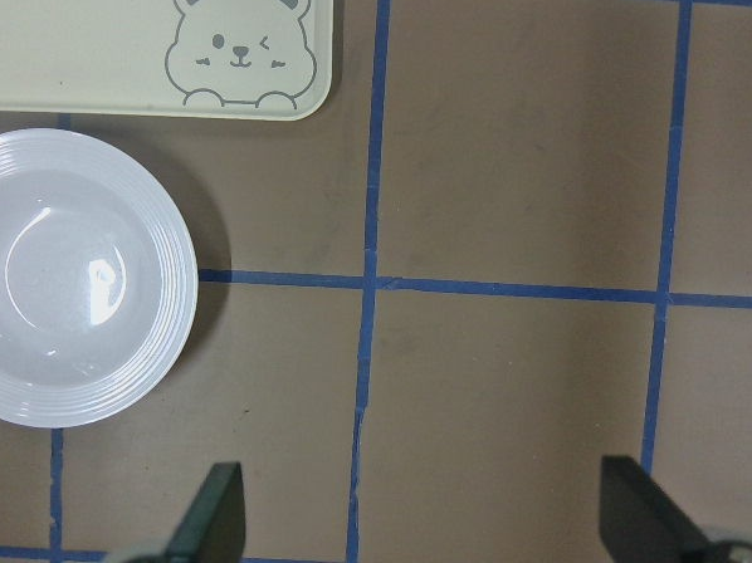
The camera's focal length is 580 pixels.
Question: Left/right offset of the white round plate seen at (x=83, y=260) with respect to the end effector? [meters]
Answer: 0.243 m left

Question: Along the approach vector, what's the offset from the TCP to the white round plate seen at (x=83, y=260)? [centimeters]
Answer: 30.3 cm

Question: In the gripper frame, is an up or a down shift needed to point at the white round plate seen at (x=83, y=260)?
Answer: up

